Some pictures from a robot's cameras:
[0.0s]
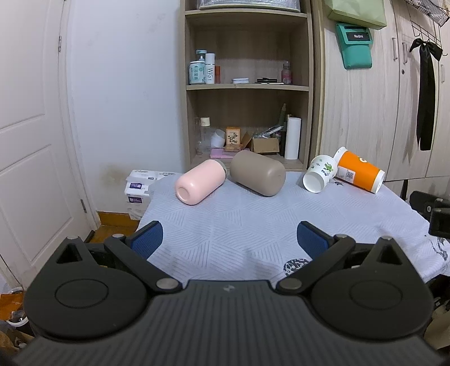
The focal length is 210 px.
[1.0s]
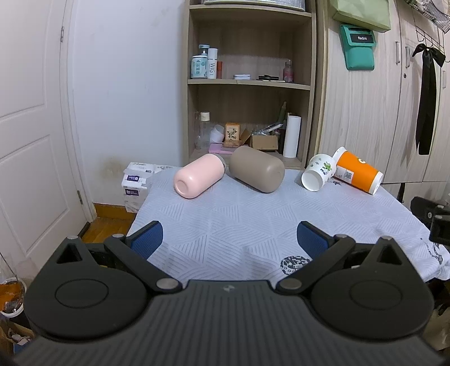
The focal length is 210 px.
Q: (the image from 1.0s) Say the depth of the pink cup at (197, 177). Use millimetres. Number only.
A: 390
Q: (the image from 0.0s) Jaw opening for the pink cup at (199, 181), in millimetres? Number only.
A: 62
